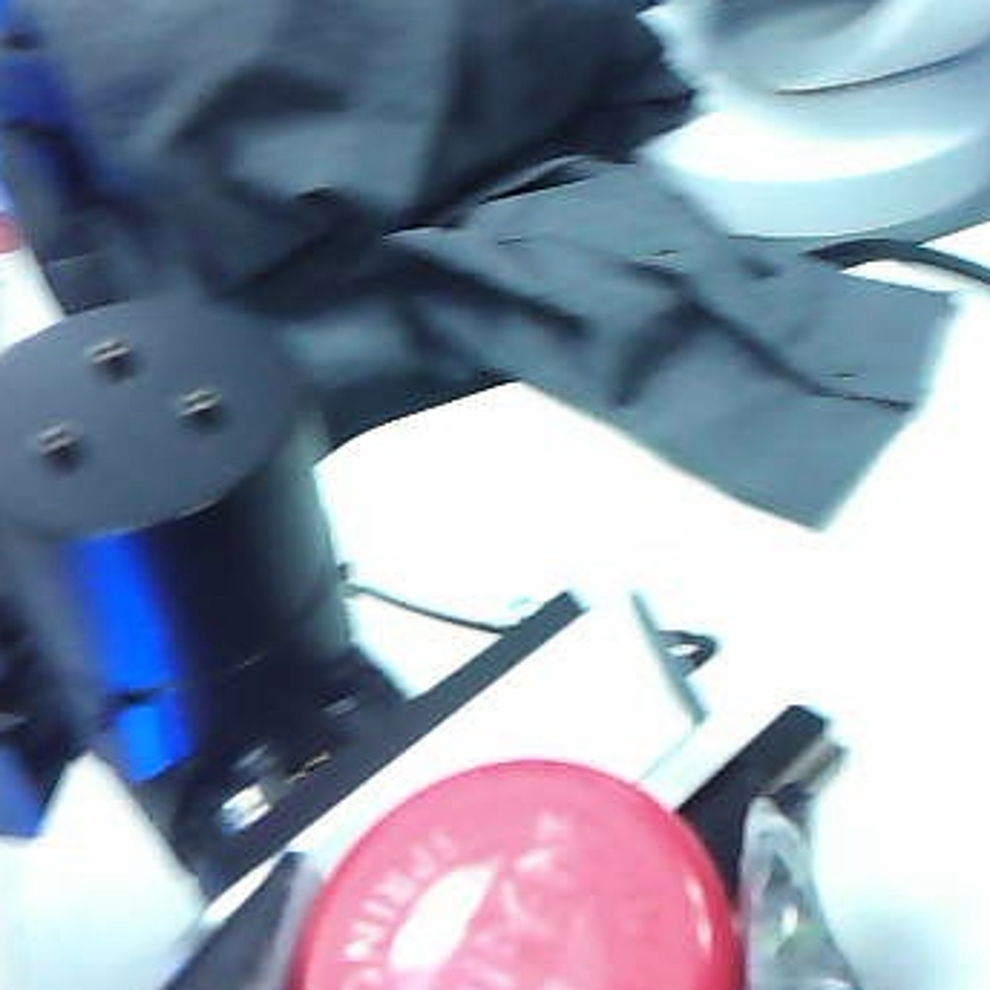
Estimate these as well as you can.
Projected onto the approach axis, the distance from the fingertips to the dark cloth at (352, 79) comes to 37.3 cm.
The lateral shift required before the jaws line up with the dark cloth at (352, 79) is 10.3 cm to the left.
The distance separating the red cap at (516, 899) from the fingertips is 0.4 cm.
